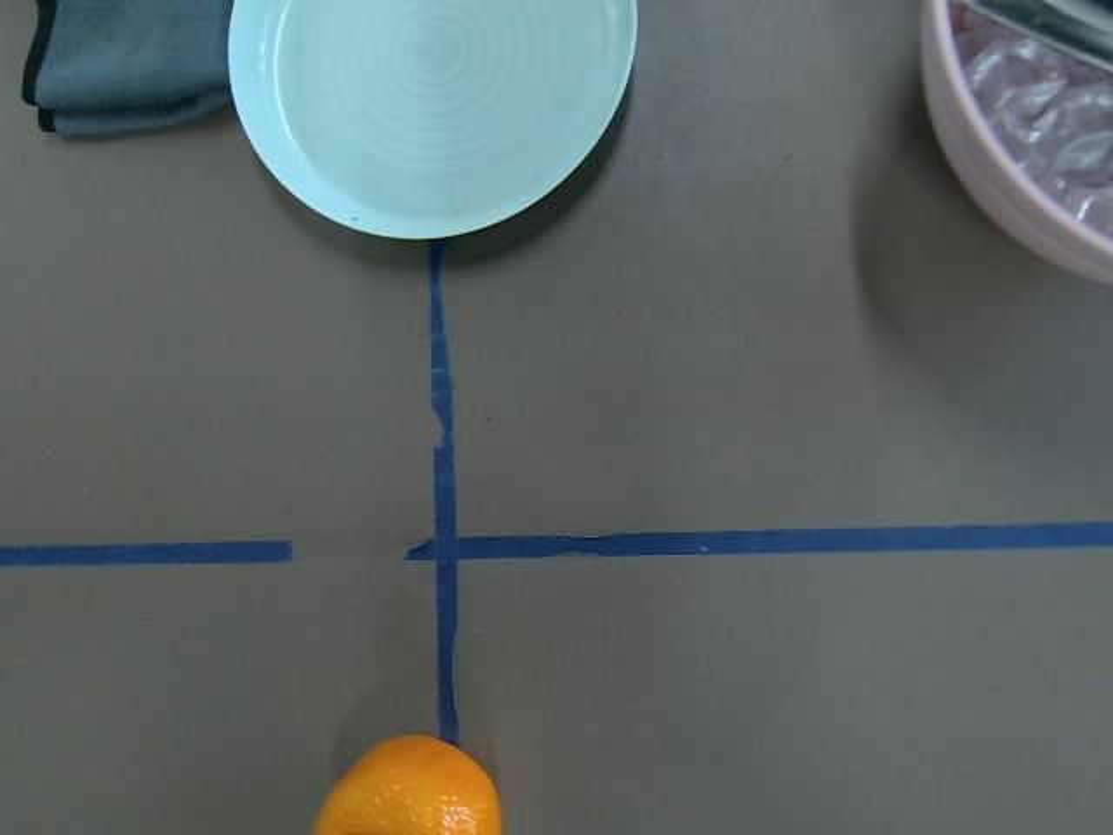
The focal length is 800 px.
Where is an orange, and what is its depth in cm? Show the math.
Location: (414, 783)
Endpoints: (336, 785), (493, 785)
Size in pixels = 493 - 336 = 157 px
Actual size ≈ 6.2 cm
Depth = focal length · actual size / size in pixels = 800 · 6.2 / 157 = 31.6 cm
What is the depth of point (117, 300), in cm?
38.9
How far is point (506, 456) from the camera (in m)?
0.360
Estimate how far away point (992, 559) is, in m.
0.331
